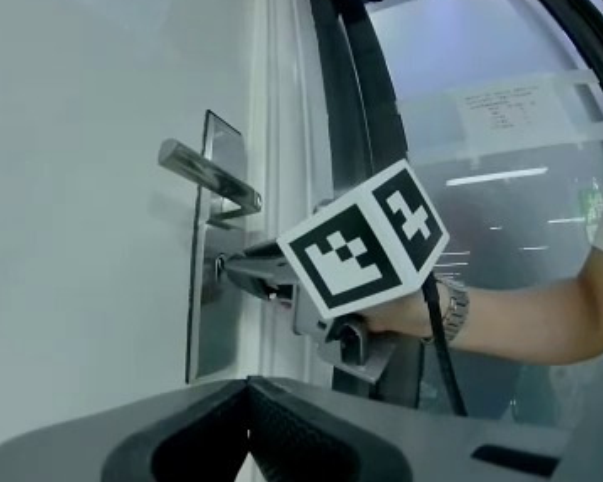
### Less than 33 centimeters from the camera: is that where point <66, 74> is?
yes

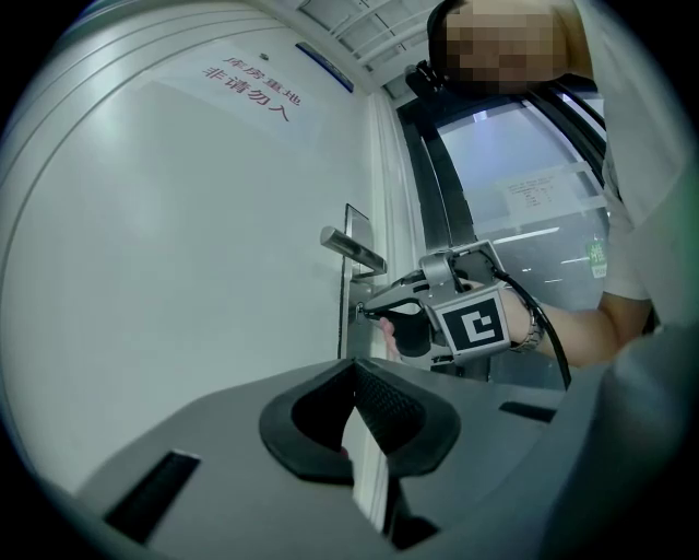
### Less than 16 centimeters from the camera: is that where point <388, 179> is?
no

